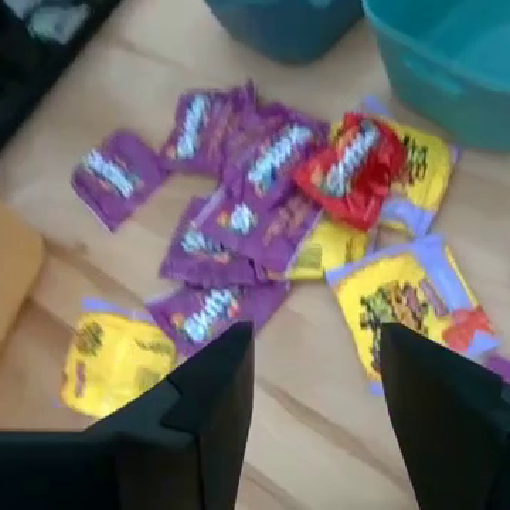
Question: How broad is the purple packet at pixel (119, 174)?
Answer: about 7.0cm

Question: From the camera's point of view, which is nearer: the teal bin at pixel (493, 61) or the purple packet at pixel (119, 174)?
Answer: the teal bin

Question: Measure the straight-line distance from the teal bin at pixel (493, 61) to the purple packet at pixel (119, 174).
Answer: about 29.9cm

